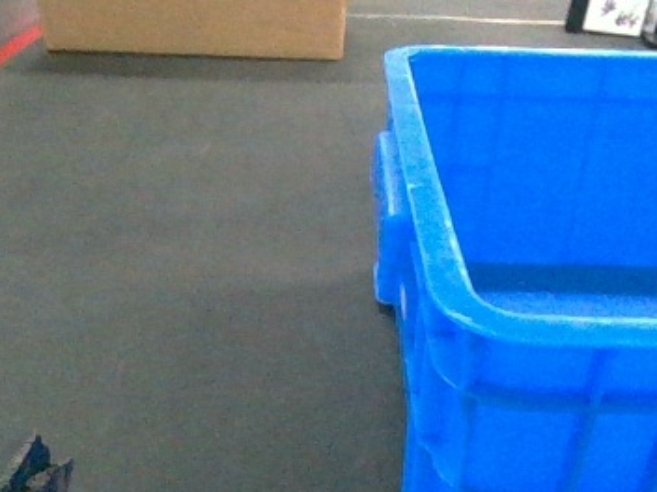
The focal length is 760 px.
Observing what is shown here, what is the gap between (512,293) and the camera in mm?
538

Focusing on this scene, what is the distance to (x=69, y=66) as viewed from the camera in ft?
3.559

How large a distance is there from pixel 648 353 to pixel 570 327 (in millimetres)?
27

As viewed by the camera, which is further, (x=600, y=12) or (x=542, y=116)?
(x=600, y=12)

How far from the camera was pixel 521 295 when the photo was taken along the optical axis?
536mm

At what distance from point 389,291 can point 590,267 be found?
16.2 cm

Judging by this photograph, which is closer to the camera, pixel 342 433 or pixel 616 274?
pixel 342 433

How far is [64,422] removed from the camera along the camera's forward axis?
419 millimetres

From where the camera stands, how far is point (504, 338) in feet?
0.715

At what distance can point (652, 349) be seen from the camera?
220 mm

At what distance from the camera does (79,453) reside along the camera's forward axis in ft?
1.298

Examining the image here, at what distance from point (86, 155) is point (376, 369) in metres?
0.463

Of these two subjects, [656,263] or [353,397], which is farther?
[656,263]

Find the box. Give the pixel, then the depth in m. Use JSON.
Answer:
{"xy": [575, 485], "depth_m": 0.251}

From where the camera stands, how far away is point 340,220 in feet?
2.188

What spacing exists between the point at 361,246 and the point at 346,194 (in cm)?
11.1

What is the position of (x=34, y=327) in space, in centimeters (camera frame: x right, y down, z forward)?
(-20.0, 5.5, 50.4)

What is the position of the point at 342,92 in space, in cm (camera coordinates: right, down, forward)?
(1.8, -20.0, 100.1)
